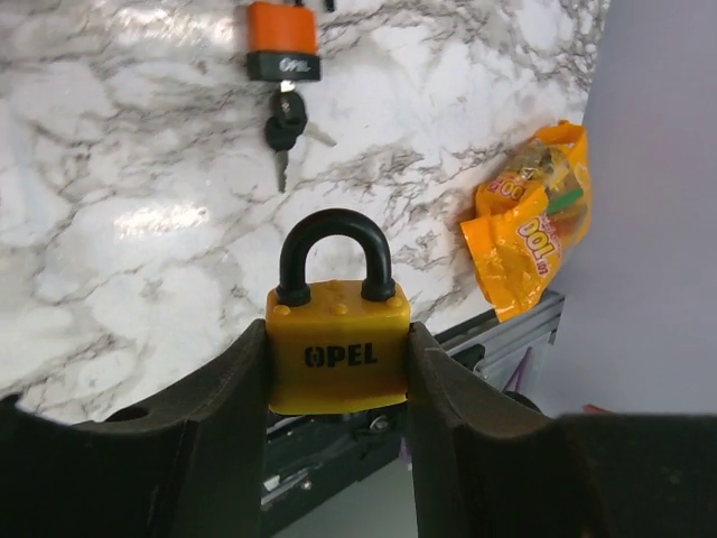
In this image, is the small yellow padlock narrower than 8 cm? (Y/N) Y
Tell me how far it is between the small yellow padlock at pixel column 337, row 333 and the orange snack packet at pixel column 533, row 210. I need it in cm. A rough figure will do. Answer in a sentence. The segment joining the small yellow padlock at pixel column 337, row 333 and the orange snack packet at pixel column 533, row 210 has a length of 37 cm.
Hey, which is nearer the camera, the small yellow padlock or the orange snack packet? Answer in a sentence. Weighing the small yellow padlock against the orange snack packet for camera distance, the nearer is the small yellow padlock.
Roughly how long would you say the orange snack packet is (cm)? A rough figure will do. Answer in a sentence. In the real world, the longest dimension of the orange snack packet is about 20 cm.
